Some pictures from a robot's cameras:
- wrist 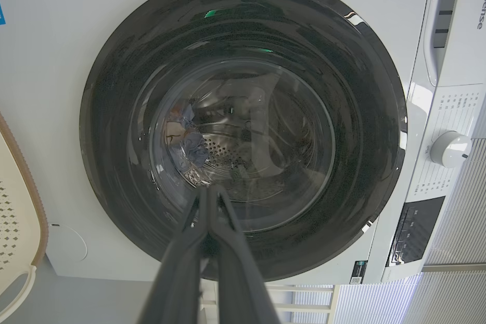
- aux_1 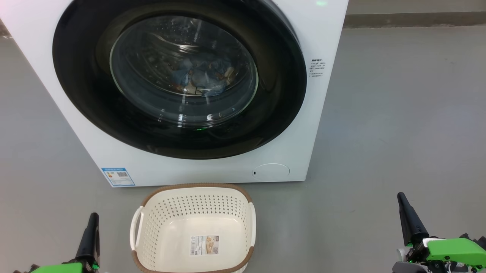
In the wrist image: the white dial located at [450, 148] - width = 4.7 cm
